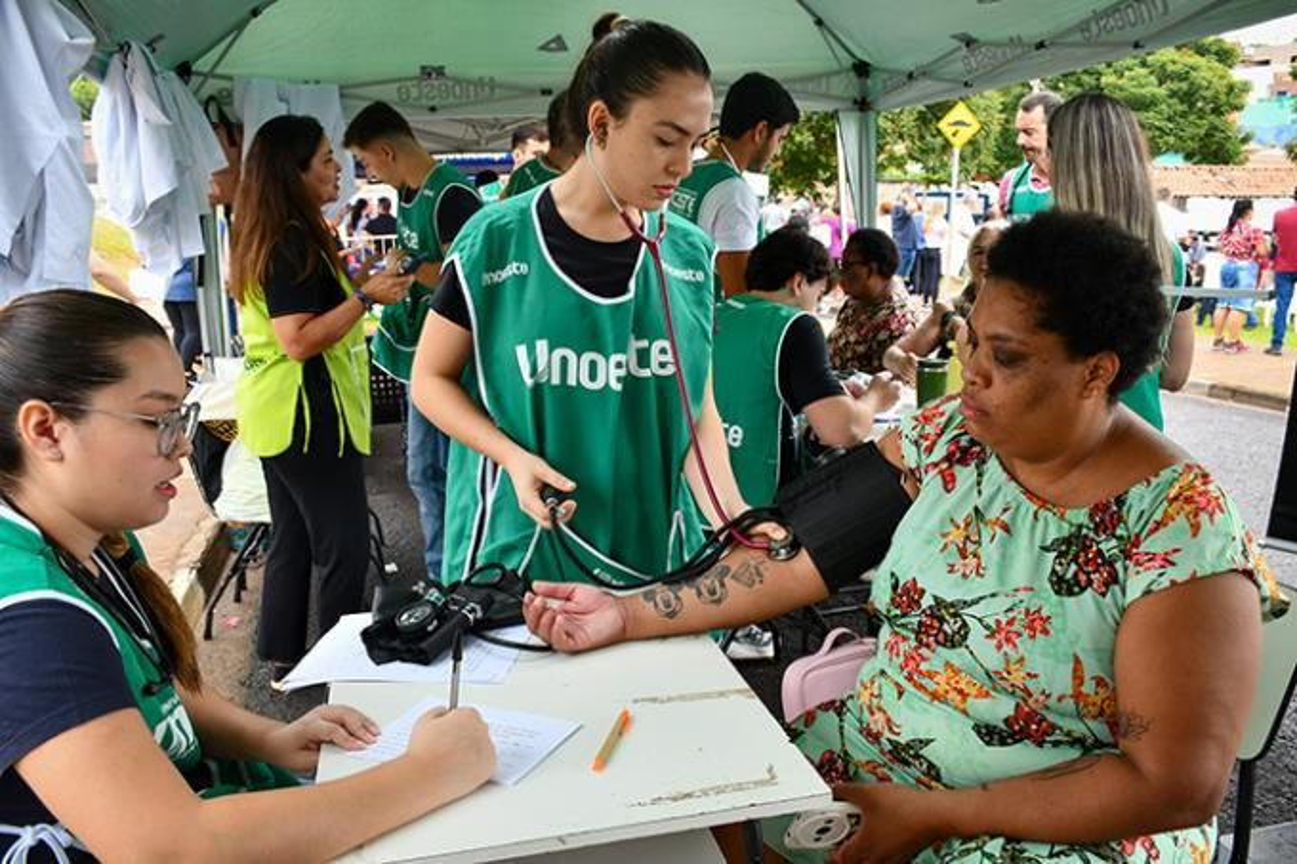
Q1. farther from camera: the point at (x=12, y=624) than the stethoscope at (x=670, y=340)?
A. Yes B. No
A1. B.

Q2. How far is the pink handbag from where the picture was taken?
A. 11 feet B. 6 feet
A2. B.

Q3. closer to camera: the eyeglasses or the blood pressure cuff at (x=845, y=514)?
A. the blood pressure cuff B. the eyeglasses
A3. B.

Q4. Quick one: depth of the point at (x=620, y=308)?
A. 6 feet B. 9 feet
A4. A.

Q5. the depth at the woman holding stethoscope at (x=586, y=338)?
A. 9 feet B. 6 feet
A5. B.

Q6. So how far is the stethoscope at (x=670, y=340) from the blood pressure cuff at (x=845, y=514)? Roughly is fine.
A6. 1 foot

